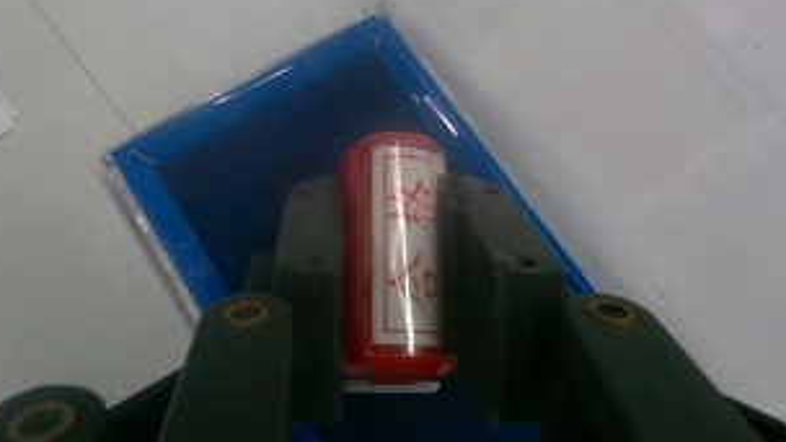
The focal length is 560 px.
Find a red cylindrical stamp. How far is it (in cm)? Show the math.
Pixel: (394, 164)
Endpoints: (393, 132), (400, 383)
Apparent size = sqrt((400 - 393)**2 + (383 - 132)**2) = 251 px
True size ~ 4.1 cm
Depth = focal length * true size / apparent size = 560 * 4.1 / 251 = 9.1 cm
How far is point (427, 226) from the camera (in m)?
0.092
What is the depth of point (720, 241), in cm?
16.3
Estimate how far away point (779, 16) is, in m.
0.193
